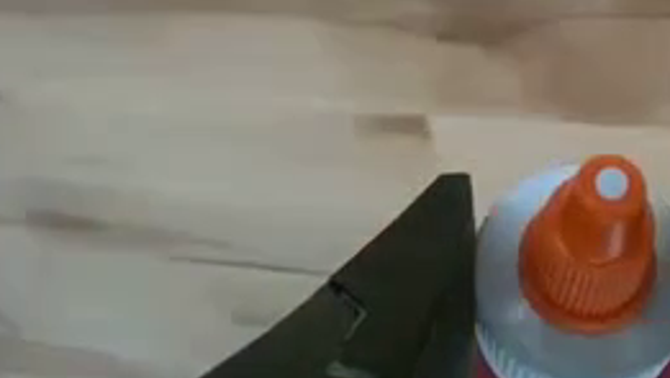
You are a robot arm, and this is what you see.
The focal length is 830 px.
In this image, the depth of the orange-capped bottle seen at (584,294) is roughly 9.0 centimeters.
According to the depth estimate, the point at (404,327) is 6.9 centimeters from the camera.
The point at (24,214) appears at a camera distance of 34.7 centimeters.
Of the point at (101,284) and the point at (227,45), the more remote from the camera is the point at (101,284).
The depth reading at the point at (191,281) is 34.9 centimeters.
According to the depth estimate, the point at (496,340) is 10.1 centimeters from the camera.
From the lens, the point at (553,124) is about 20.9 centimeters away.
